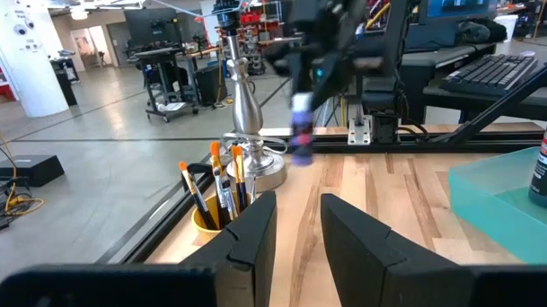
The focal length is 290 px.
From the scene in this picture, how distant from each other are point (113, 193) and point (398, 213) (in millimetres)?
2503

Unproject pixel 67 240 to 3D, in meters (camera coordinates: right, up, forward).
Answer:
(-1.371, -0.578, 1.913)

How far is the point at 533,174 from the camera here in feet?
1.44

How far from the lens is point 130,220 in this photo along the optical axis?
6.672 feet

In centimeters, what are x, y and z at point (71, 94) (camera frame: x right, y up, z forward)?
(-368.3, 107.3, 523.6)

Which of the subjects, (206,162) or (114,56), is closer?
(206,162)

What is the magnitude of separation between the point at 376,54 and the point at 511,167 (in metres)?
0.33

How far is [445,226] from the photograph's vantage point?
1.381 ft

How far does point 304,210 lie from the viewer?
499mm

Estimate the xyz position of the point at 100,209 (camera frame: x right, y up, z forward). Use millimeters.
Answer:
(-1328, -430, 2207)

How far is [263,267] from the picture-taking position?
7.2 cm

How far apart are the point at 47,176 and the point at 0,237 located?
0.88m

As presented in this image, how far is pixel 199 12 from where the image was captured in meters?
0.54

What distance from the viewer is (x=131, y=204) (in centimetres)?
223.6

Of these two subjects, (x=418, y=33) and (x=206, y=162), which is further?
(x=418, y=33)

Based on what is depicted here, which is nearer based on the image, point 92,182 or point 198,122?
point 92,182

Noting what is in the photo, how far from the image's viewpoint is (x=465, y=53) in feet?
3.11

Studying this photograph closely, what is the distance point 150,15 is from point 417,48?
4.03 meters

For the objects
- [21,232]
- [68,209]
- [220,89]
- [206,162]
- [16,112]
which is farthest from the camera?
[16,112]

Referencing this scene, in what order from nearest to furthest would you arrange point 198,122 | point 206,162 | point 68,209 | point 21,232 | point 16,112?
point 206,162 < point 21,232 < point 68,209 < point 198,122 < point 16,112

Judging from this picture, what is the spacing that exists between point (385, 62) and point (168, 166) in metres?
2.69

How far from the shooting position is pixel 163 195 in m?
2.29

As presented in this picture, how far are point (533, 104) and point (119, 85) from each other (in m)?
6.42
